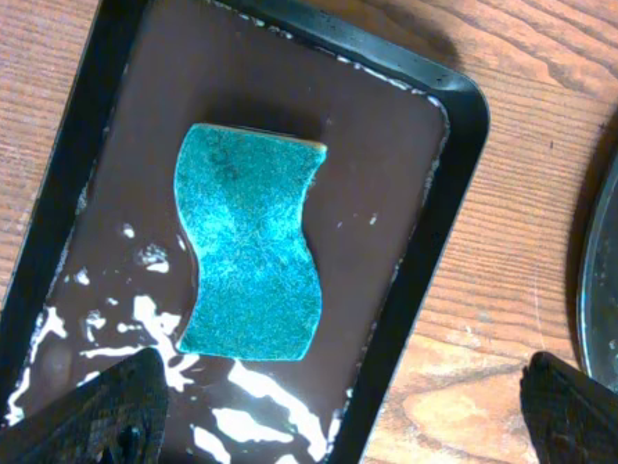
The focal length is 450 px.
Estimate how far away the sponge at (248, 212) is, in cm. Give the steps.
Real size ≈ 11.7 cm
Edges: (243, 359), (251, 131)
Apparent size = sqrt((251 - 243)^2 + (359 - 131)^2) = 228 px
Depth = focal length * real size / apparent size = 450 * 11.7 / 228 = 23.1 cm
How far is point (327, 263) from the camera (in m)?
0.26
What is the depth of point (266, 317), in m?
0.23
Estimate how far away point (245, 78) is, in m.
0.24
